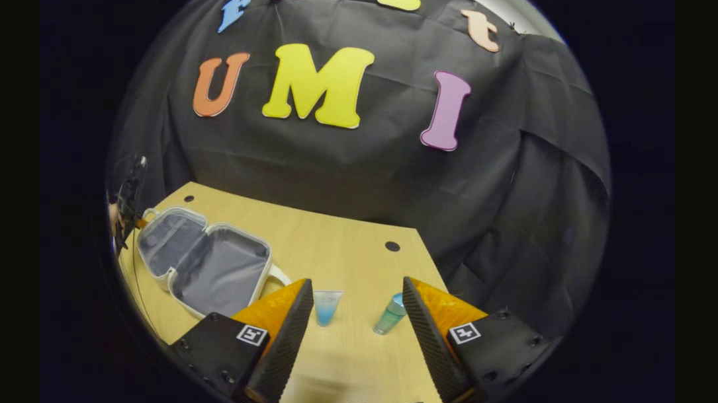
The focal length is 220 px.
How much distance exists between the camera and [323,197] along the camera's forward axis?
0.817 m

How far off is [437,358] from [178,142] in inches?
42.91

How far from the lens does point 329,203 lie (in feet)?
2.718

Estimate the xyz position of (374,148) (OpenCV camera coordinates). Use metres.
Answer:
(0.056, -0.211, 0.735)

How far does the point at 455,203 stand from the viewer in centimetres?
86.2

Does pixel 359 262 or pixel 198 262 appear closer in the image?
pixel 198 262

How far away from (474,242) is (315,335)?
3.001 feet

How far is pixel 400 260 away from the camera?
2.230 ft

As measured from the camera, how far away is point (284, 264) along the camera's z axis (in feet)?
1.732

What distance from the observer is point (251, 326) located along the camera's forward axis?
0.071 meters

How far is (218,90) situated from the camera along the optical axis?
61.5 cm

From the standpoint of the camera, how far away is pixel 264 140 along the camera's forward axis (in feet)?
2.338

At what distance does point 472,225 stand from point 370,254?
56.7 centimetres

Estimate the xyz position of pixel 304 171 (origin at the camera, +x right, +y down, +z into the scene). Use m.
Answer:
(-0.195, -0.126, 0.767)

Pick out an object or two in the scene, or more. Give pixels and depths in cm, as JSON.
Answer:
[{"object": "small bottle", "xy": [390, 314], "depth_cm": 34.1}]

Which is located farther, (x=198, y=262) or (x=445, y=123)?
(x=445, y=123)

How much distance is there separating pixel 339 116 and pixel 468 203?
658 mm
